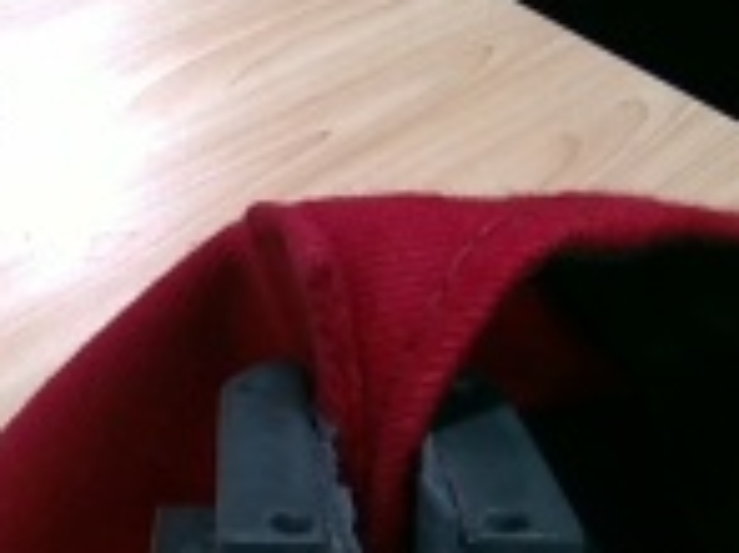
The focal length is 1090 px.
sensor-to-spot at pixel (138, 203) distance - 36.7 cm
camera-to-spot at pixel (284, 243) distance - 10.7 cm
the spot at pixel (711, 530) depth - 14.3 cm
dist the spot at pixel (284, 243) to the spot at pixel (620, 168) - 32.4 cm
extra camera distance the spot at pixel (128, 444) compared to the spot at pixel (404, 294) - 4.9 cm
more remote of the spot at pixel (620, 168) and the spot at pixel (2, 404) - the spot at pixel (620, 168)
